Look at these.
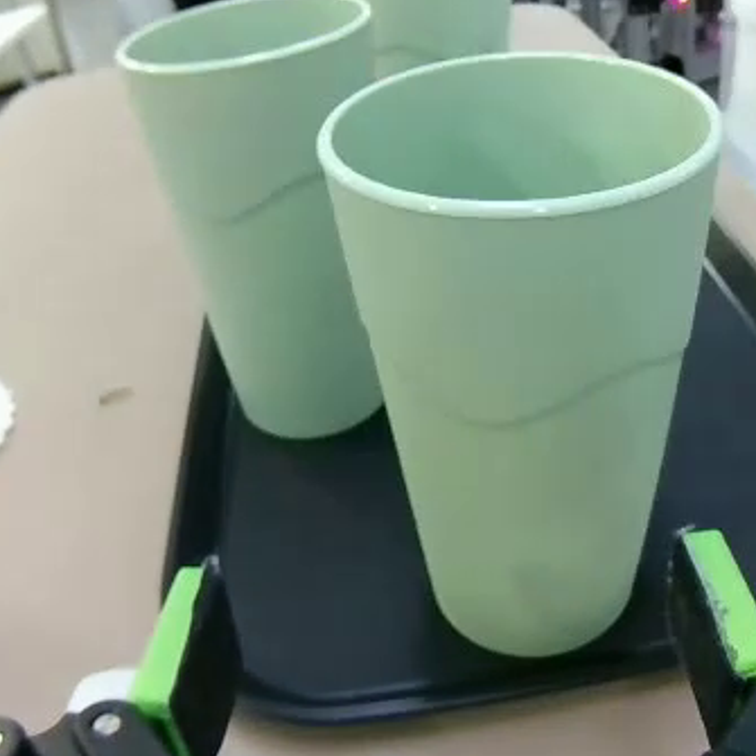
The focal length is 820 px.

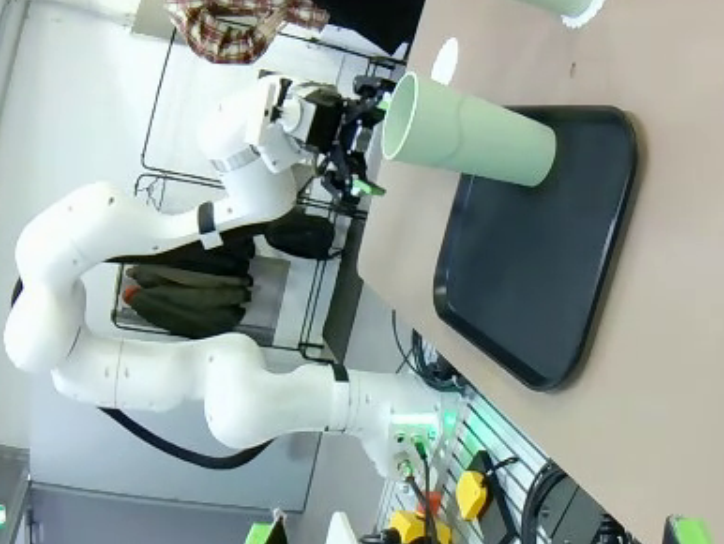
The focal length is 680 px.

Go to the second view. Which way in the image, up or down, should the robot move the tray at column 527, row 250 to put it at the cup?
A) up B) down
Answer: A)
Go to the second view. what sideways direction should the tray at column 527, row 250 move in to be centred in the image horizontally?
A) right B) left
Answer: B)
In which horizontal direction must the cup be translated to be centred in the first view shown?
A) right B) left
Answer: B)
